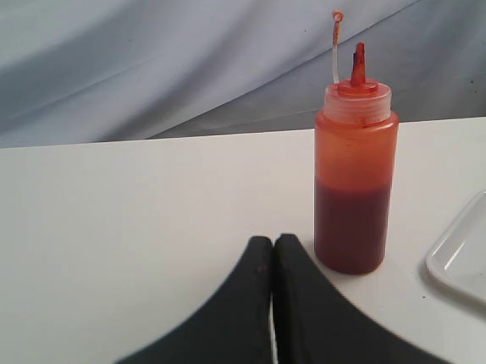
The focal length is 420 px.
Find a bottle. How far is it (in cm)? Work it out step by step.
Location: (355, 181)
Edges: (315, 140), (395, 148)
Apparent size = sqrt((395 - 315)**2 + (148 - 140)**2) = 80 px
Actual size ~ 6.8 cm
Depth = focal length * actual size / apparent size = 420 * 6.8 / 80 = 35.7 cm
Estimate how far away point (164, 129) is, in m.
1.26
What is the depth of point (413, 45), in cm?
119.2
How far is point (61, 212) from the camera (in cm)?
51.7
